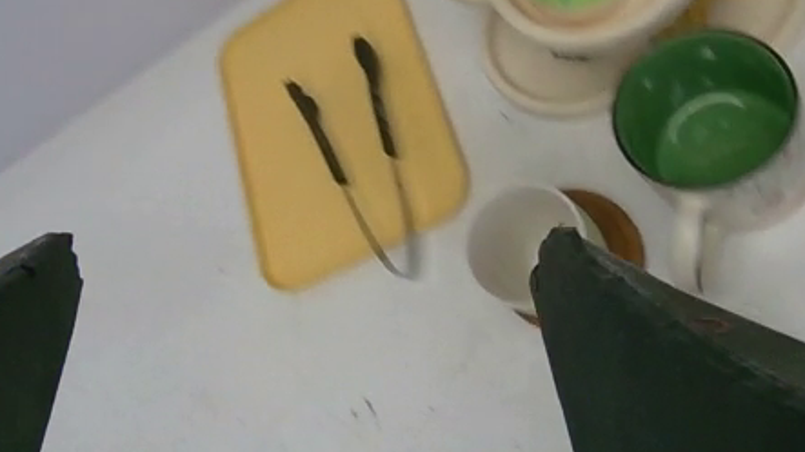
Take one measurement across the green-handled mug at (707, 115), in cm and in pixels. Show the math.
True span ≈ 13.3 cm
Edges: (677, 39), (753, 227)
Span in the image = √((753 - 677)² + (227 - 39)²) = 203 px
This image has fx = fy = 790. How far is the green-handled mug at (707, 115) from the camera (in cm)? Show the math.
Depth = focal length · true span / span in the image = 790 · 13.3 / 203 = 51.8 cm
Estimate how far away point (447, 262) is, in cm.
63.8
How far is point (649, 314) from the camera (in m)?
0.099
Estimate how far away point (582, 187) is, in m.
0.591
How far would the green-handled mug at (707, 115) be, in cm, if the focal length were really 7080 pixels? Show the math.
Depth = focal length · true span / span in the image = 7080 · 13.3 / 203 = 463.9 cm
